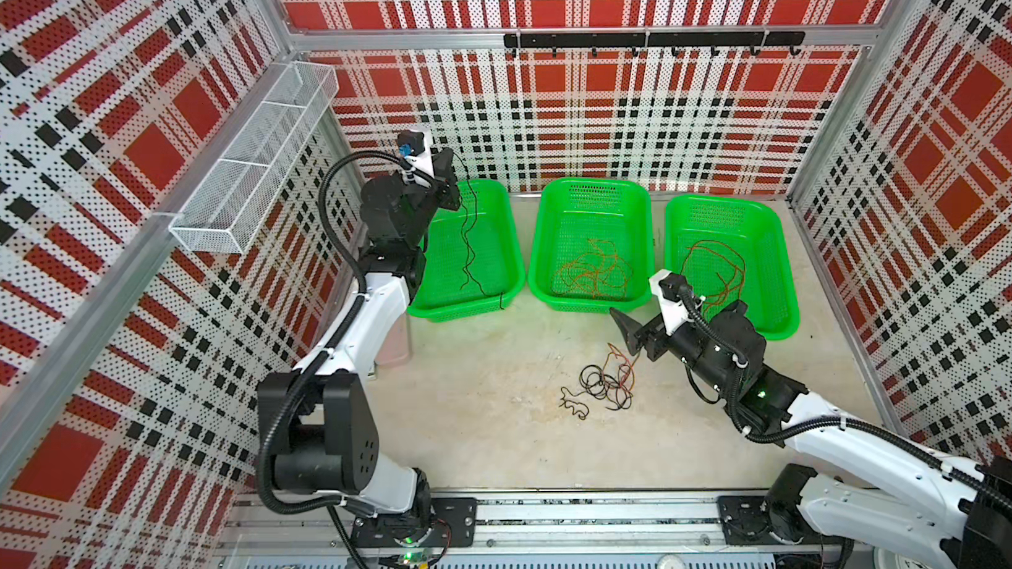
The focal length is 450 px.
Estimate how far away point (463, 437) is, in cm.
84.6
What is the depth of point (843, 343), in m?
0.976
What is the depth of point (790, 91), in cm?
103.2
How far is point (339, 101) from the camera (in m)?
1.039
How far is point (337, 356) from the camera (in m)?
0.474
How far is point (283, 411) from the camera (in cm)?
42.9
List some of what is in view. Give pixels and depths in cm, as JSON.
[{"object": "white wire mesh shelf", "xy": [267, 145], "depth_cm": 79.8}]
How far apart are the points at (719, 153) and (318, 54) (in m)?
0.970
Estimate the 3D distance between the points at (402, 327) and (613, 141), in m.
0.673
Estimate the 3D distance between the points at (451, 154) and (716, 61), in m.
0.609
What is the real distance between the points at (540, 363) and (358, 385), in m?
0.519
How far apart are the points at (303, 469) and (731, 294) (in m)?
0.877
